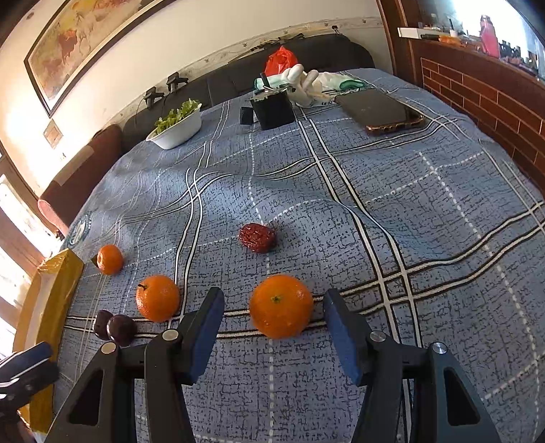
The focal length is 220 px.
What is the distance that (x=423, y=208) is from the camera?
0.423ft

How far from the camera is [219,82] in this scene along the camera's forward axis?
1.19m

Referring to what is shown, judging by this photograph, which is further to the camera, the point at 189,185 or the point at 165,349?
the point at 189,185

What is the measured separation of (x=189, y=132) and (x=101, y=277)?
0.34 metres

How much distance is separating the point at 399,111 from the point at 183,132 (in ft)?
1.33

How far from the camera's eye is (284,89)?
0.29 m

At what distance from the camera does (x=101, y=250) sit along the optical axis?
0.20m

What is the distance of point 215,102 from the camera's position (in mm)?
1244

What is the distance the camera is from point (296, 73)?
0.28 m

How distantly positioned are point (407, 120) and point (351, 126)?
7.0 cm

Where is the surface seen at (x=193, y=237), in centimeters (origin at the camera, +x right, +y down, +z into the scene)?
(-7.6, 1.5, 20.4)

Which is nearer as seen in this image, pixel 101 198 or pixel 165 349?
pixel 165 349

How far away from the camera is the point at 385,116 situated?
8.56 inches

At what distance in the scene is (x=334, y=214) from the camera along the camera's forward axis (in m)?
0.14

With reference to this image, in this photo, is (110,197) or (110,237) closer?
(110,237)

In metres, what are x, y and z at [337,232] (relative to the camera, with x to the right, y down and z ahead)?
(0.041, 0.007, 0.137)

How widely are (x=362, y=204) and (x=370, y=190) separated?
0.049 feet

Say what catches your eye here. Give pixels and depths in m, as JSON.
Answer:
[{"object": "blue plaid counter", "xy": [438, 210], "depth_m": 0.123}, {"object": "orange", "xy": [281, 307], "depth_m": 0.103}]
